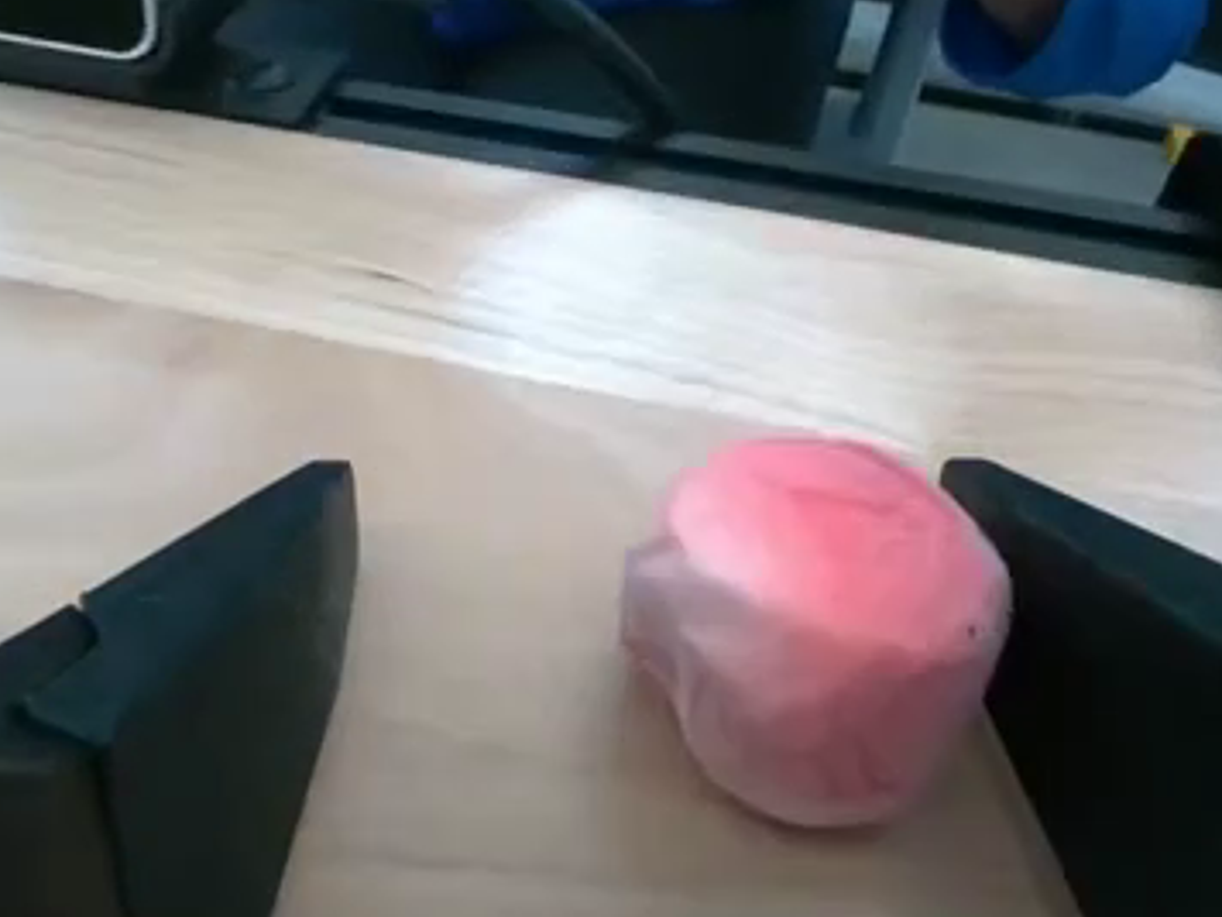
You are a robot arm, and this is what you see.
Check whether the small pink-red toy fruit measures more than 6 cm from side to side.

No.

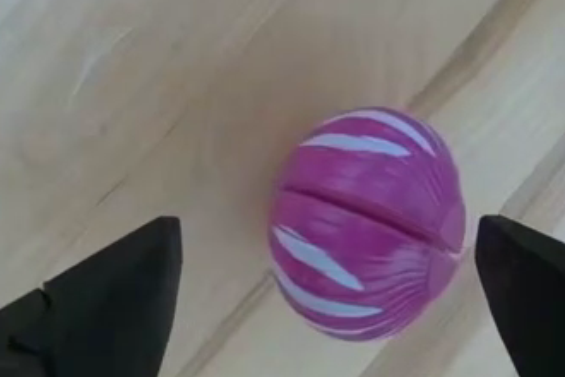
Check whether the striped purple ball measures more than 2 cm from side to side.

Yes.

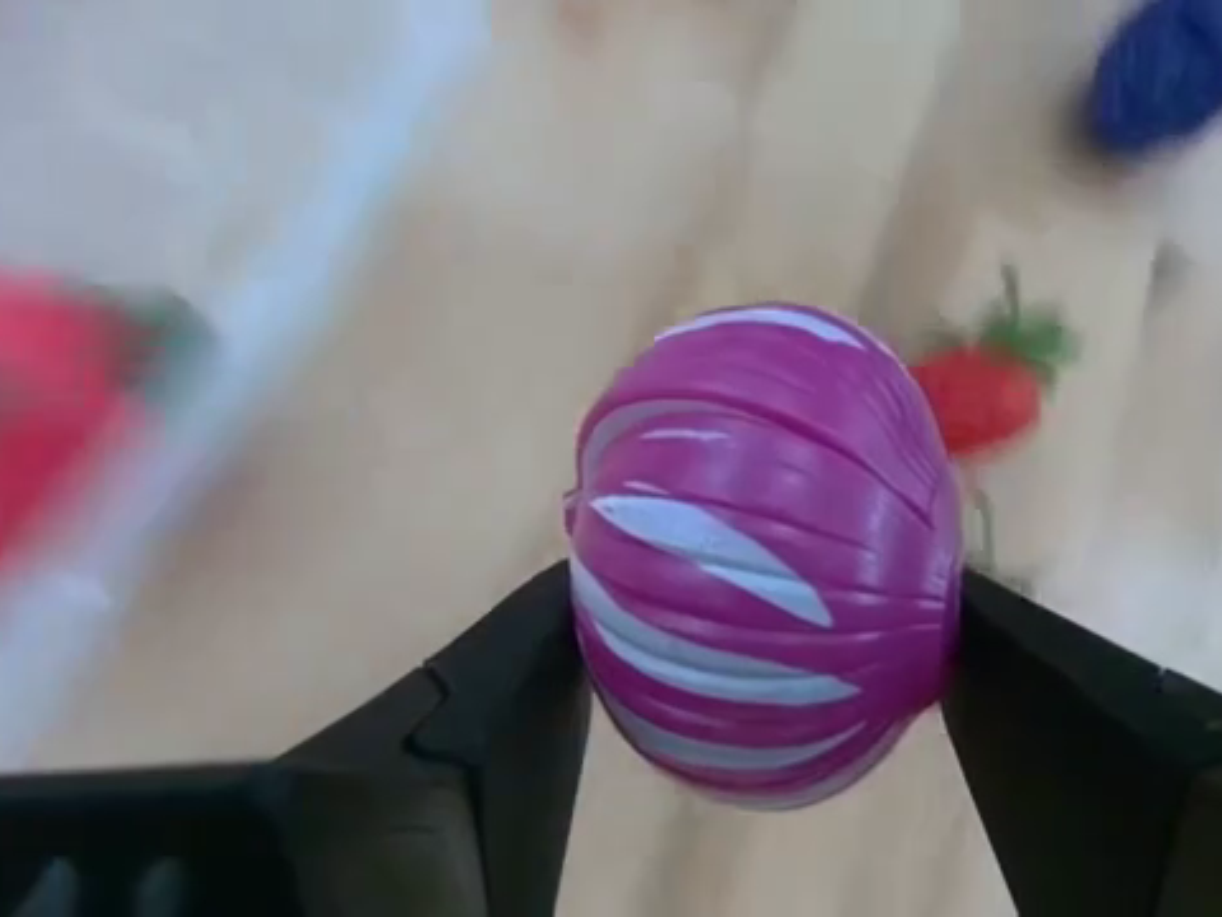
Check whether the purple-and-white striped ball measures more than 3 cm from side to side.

Yes.

